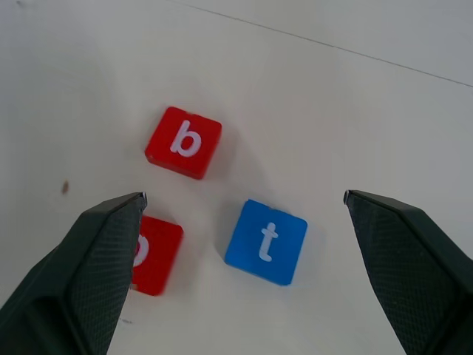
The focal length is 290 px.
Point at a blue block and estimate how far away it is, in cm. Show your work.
Location: (264, 245)
Opposite edges: (234, 230), (298, 254)
Size in pixels = √((298 - 234)² + (254 - 230)²) = 68 px
Actual size ≈ 3.1 cm
Distance from the camera = focal length × actual size / size in pixels = 290 × 3.1 / 68 = 13.2 cm
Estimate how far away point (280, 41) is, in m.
0.19
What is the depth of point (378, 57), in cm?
19.5
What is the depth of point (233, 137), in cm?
16.3
